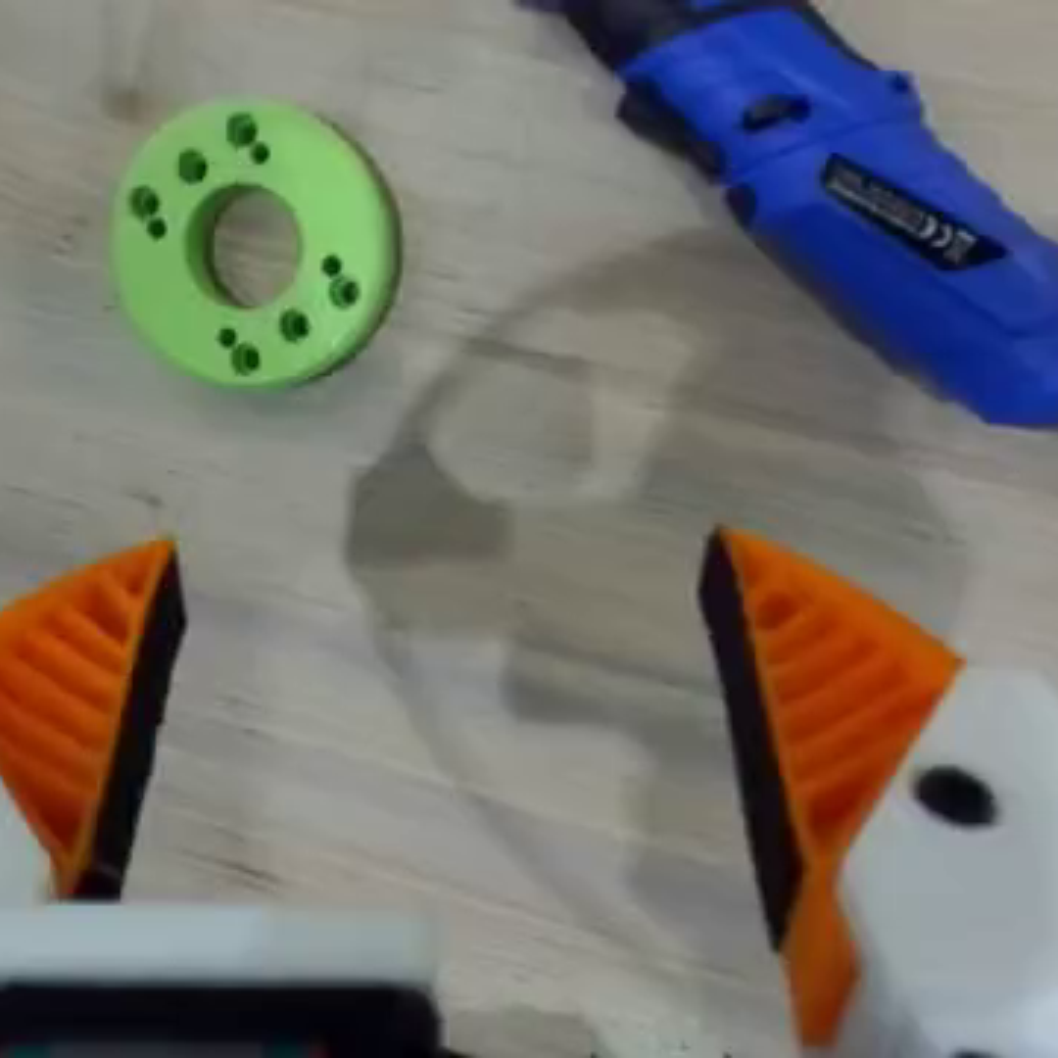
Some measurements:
Question: From where this photo was taken, how far away is the green disc? Tell me briefly.
Answer: Measured from the camera, the green disc is 332 mm away.

Question: Between the green disc near (x=242, y=145) and the blue screwdriver near (x=759, y=98), what's the distance? Tell me briefly.
Answer: Going straight from the green disc near (x=242, y=145) to the blue screwdriver near (x=759, y=98) covers 152 mm.

Question: For my lab report, what is the width of the green disc? Tell me briefly.
Answer: Measured across, the green disc comes to 90 mm.

Question: Depth reading at the blue screwdriver? Tell me briefly.
Answer: The distance between the lens and the blue screwdriver is 286 mm.

